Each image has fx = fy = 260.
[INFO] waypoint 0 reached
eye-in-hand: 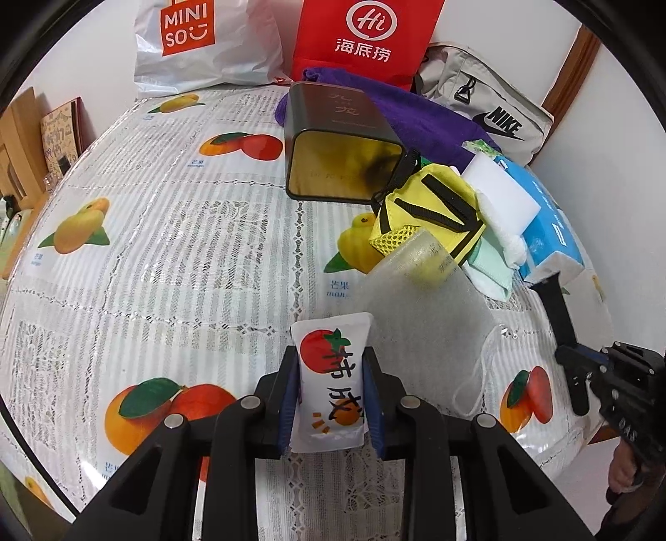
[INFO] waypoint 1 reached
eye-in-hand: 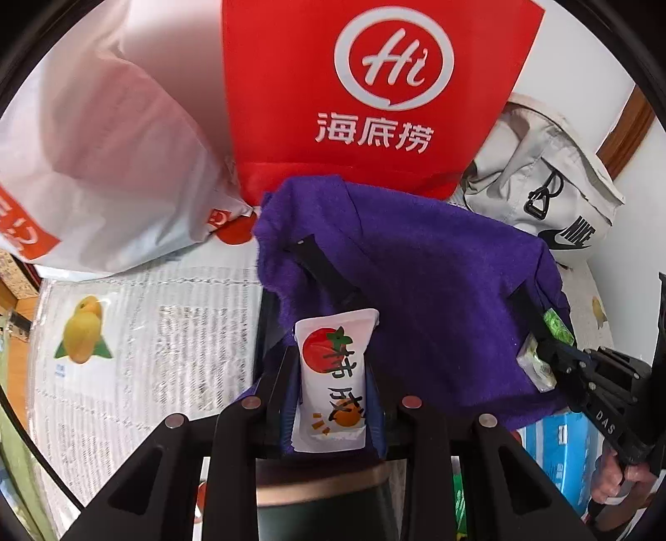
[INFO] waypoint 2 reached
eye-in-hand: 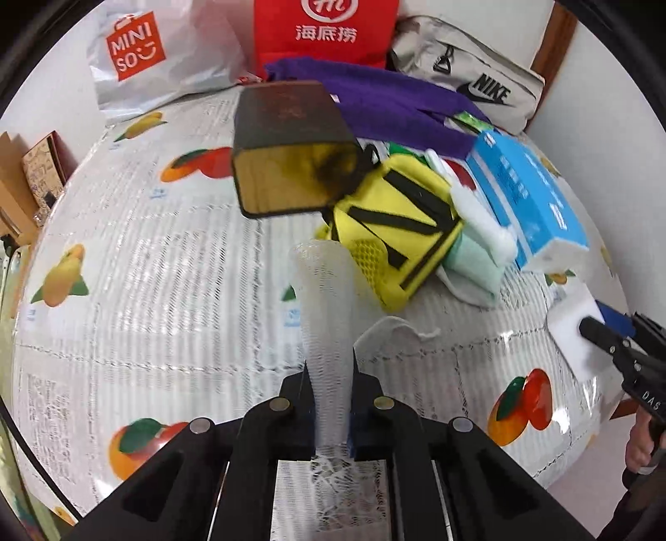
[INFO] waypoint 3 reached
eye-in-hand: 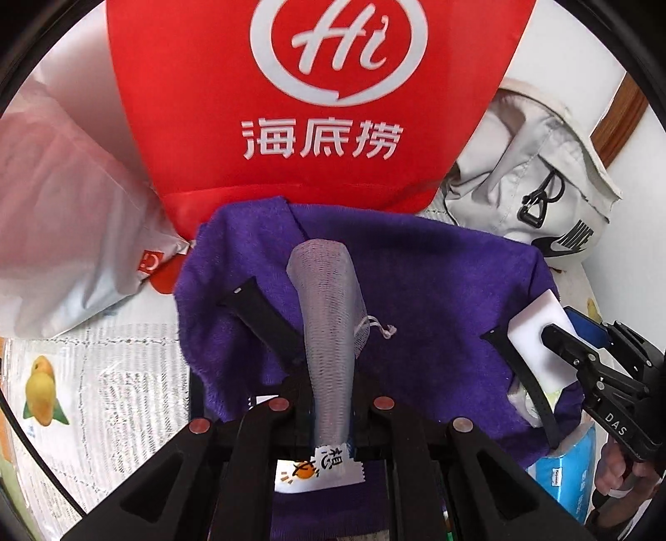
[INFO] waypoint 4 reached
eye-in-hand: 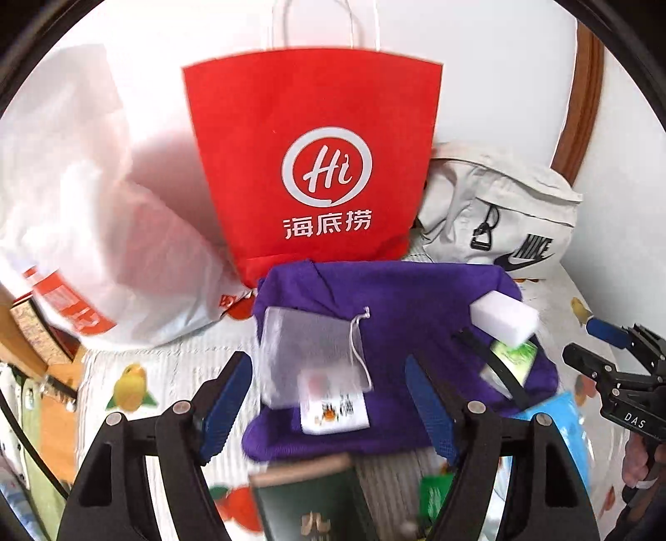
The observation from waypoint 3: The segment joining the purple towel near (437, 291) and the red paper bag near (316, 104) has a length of 16.6 cm.
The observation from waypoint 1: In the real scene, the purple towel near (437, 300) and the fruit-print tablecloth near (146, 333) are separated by 24.8 cm, point to point.
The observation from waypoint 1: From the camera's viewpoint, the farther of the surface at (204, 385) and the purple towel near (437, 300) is the purple towel near (437, 300).
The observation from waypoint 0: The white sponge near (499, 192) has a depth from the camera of 17.8 cm.
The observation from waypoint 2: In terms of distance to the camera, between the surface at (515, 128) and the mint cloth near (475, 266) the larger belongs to the surface at (515, 128).
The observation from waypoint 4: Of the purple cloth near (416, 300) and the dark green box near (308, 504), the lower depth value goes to the dark green box.
